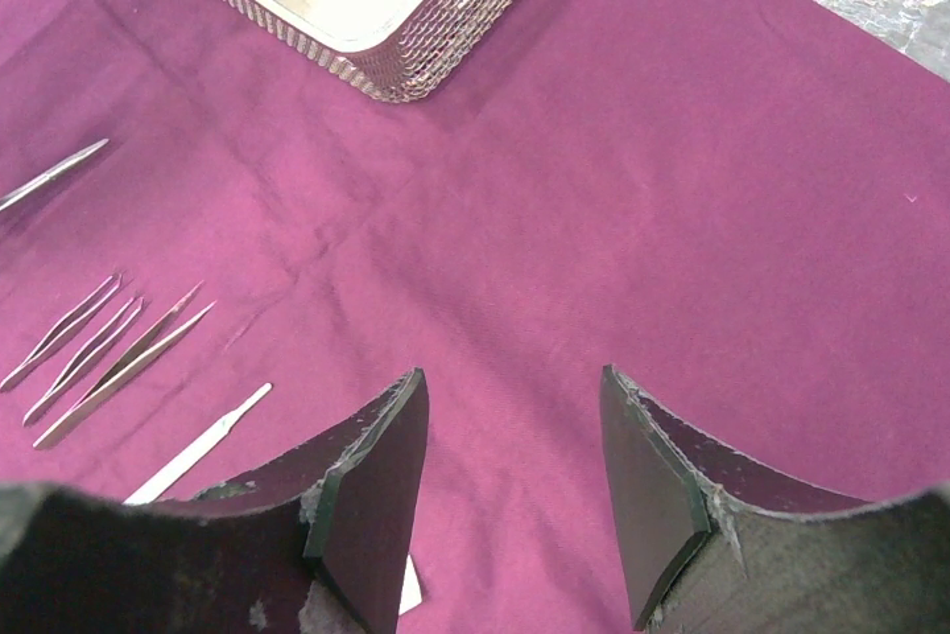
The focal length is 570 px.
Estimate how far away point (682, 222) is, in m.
0.298
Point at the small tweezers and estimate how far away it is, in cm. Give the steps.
Pixel: (91, 350)
Edges: (22, 422), (143, 301)
Span in pixels = sqrt((143 - 22)^2 + (422 - 301)^2) = 171 px
Actual span ≈ 9.9 cm
Distance = focal length * actual span / span in pixels = 570 * 9.9 / 171 = 33.0 cm
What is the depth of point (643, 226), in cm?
30.1
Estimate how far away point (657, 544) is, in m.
0.089
